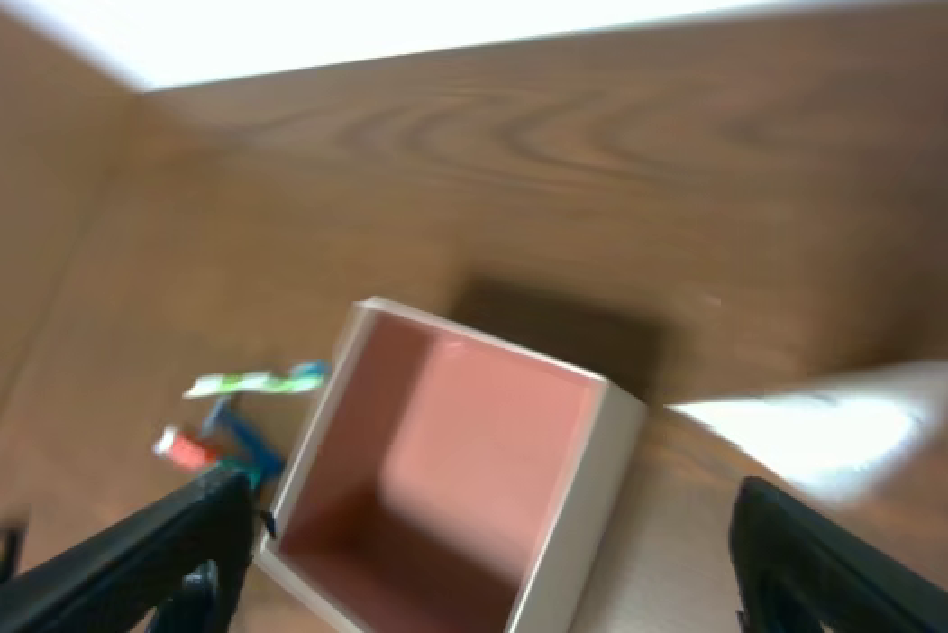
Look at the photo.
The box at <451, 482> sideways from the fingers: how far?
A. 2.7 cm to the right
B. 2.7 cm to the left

B

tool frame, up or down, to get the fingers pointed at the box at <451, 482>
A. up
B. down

B

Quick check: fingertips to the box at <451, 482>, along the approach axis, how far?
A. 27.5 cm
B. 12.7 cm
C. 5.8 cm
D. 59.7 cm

A

